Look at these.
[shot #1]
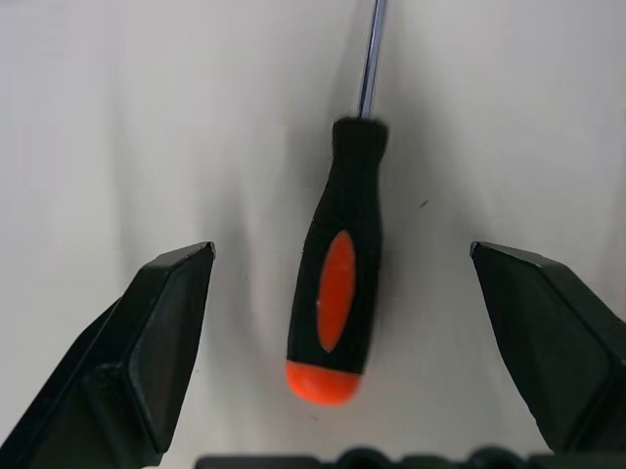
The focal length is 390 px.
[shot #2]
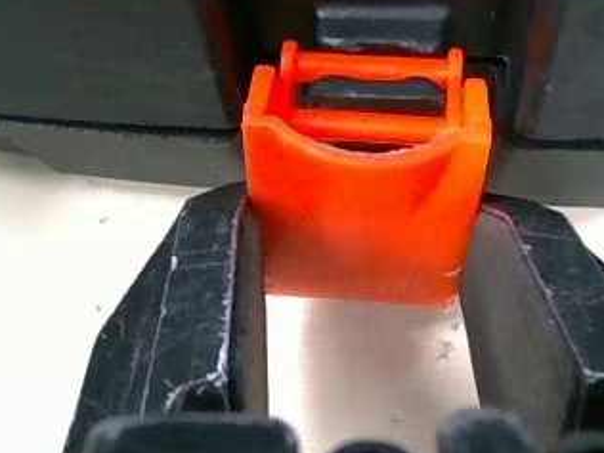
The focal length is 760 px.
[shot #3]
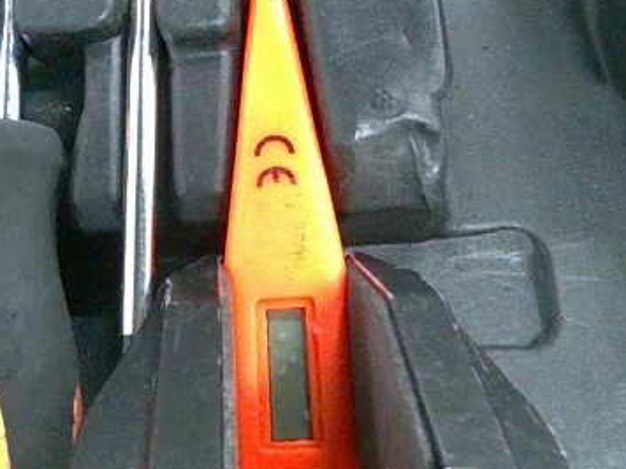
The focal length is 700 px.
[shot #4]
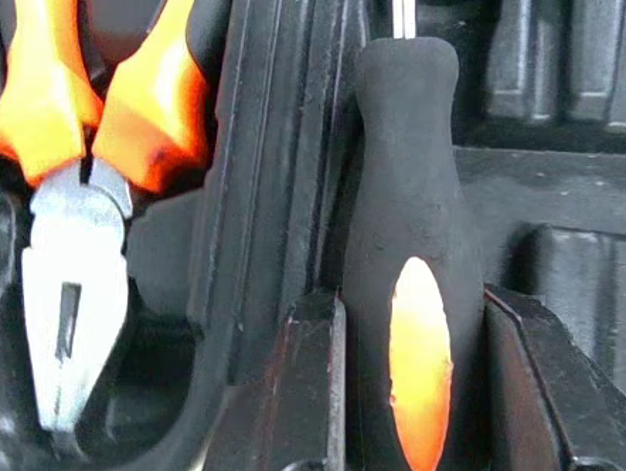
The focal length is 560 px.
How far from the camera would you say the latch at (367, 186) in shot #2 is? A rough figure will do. 9cm.
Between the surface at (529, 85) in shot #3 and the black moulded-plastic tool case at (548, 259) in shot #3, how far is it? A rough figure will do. 3cm.
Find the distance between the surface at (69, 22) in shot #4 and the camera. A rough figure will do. 12cm.
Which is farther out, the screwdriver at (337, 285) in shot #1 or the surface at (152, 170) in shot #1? The surface at (152, 170) in shot #1.
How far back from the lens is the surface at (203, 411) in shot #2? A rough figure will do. 6cm.
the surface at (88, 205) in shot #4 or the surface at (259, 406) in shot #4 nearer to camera The surface at (259, 406) in shot #4.
